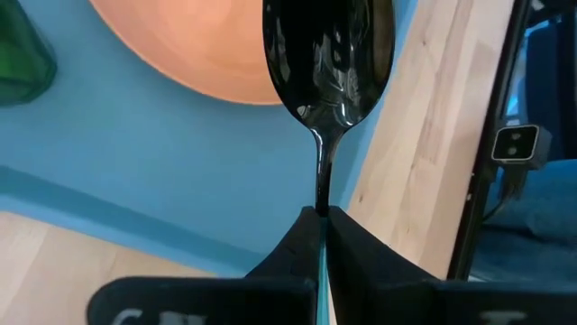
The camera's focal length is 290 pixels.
1. Order the spoon at 329,62 and the surface at 411,25 by distance to the camera: which is closest? Answer in a sentence.
Between the spoon at 329,62 and the surface at 411,25, the one more in the foreground is the spoon at 329,62.
2. The surface at 554,92 and the surface at 67,26: which is further from the camera? Answer in a sentence.
Between the surface at 554,92 and the surface at 67,26, the greater distance from the camera belongs to the surface at 554,92.
3. how far away is the tray at 135,171 from the camera in this shot
Answer in a sentence.
Looking through the camera, the tray at 135,171 is about 8.6 in away.
